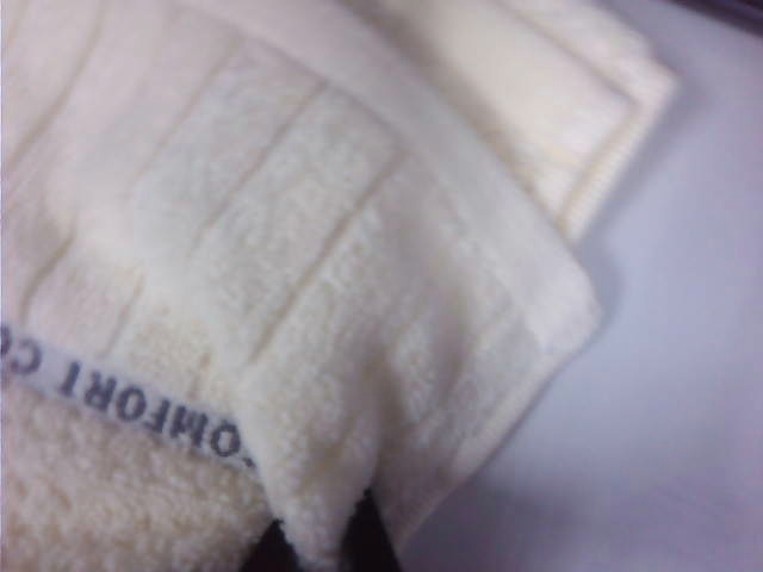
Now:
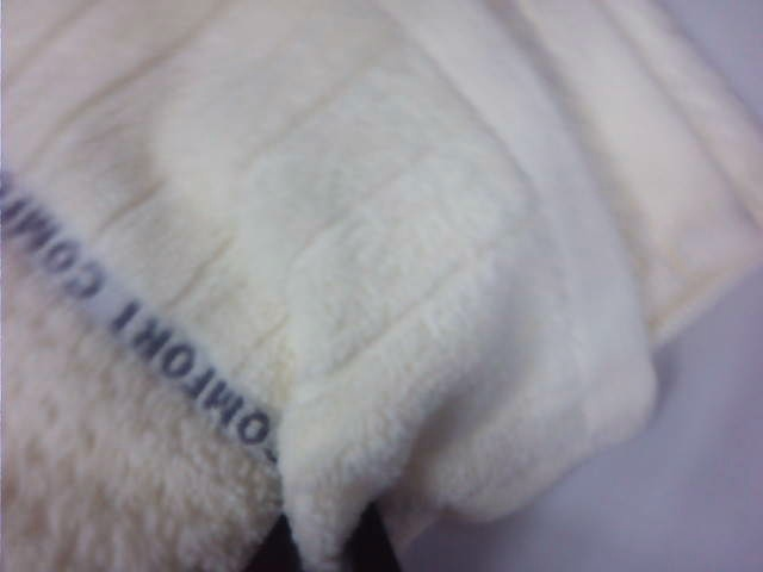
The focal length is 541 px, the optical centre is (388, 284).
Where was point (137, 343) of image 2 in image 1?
moved
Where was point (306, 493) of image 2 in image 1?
moved
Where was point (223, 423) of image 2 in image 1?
moved
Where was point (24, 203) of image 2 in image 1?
out of view
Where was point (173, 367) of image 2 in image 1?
moved
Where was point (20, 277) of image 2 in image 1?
out of view
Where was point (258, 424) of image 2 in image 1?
moved
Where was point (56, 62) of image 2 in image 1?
out of view
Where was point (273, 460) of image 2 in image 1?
moved
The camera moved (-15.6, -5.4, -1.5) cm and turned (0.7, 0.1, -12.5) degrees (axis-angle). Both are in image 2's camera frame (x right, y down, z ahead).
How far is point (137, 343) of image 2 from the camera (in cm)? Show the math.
Match in image 1: it moved, so can't triangulate
Depth by eye ≈ 9.8 cm
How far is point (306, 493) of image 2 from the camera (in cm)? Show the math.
Match in image 1: it moved, so can't triangulate
Depth by eye ≈ 8.5 cm
